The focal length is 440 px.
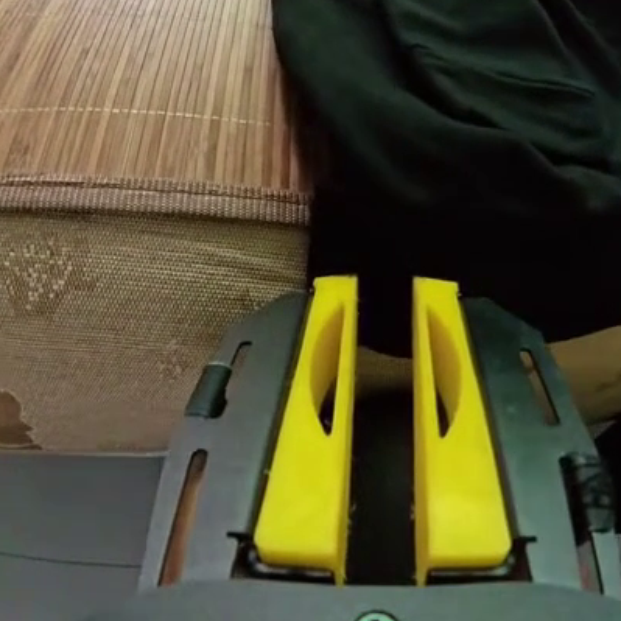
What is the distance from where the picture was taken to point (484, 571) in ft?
0.20

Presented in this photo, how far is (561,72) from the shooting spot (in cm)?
27.7

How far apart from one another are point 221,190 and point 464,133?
0.13 m

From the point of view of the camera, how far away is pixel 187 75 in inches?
8.60

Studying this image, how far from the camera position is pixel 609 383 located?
0.963ft

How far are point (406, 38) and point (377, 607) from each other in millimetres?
290

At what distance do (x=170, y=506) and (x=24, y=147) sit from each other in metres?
0.20

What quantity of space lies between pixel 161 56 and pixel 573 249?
263mm

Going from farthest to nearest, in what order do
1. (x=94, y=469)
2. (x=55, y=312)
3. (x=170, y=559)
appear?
(x=94, y=469) > (x=55, y=312) > (x=170, y=559)

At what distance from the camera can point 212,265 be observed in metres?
0.20

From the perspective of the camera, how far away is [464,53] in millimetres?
259

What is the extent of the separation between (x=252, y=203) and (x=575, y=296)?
197 millimetres

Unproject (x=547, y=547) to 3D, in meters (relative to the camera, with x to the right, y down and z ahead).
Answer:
(0.037, 0.039, 0.059)

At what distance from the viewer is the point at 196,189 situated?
0.659ft

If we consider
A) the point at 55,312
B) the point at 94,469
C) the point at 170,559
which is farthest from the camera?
the point at 94,469

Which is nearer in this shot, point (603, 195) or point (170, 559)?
point (170, 559)

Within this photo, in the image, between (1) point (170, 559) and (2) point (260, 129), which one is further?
(2) point (260, 129)

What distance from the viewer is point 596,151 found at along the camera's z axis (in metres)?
0.25

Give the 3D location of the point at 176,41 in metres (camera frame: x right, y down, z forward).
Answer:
(-0.083, -0.154, 0.224)

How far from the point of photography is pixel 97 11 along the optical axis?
219mm

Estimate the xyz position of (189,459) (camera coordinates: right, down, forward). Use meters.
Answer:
(-0.023, 0.028, 0.080)

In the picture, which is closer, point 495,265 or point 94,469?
point 495,265

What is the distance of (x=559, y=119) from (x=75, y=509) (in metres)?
0.92
